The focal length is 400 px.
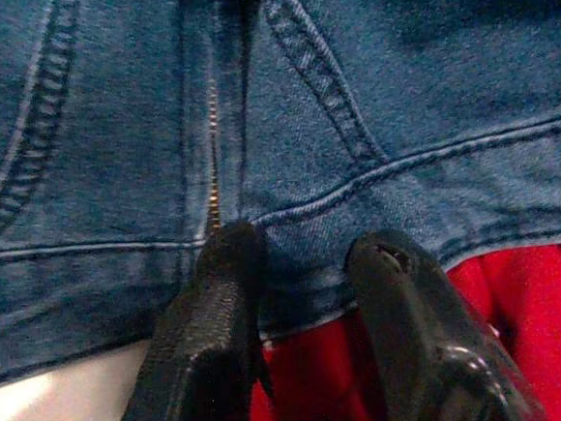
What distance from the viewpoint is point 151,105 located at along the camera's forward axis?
10.7 centimetres

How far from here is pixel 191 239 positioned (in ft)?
0.386

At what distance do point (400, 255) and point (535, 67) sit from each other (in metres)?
0.059

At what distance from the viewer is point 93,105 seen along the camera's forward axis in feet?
0.345

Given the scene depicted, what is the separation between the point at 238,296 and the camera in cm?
6.9

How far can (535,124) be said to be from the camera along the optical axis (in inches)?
3.74

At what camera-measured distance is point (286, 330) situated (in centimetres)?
11.6

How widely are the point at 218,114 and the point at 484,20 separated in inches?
2.76

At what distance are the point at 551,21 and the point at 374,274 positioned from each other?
0.072 metres

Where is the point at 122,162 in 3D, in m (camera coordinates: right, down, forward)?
(-0.045, -0.014, 0.110)

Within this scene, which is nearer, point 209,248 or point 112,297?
point 209,248

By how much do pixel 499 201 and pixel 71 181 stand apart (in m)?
0.116

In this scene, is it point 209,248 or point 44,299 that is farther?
point 44,299

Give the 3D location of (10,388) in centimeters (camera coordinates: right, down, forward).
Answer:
(-8.6, 5.7, 12.3)

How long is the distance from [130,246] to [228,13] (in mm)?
71

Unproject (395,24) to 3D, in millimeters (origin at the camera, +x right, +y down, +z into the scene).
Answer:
(27, -44, 93)

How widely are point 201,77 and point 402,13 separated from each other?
2.12 inches

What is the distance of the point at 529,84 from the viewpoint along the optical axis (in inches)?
3.67

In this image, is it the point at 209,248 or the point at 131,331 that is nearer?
the point at 209,248

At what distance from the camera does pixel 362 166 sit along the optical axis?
0.102 meters

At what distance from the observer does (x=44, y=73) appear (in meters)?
0.102
